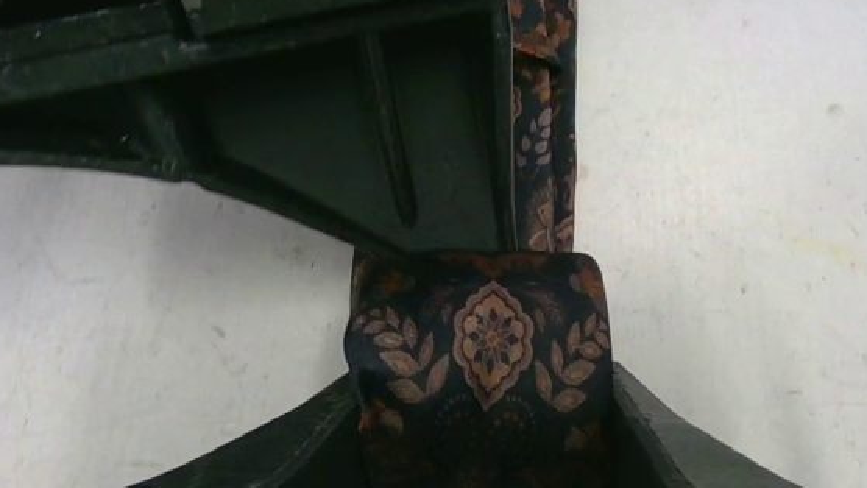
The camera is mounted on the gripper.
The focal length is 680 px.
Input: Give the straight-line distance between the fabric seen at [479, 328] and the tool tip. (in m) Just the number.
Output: 0.028
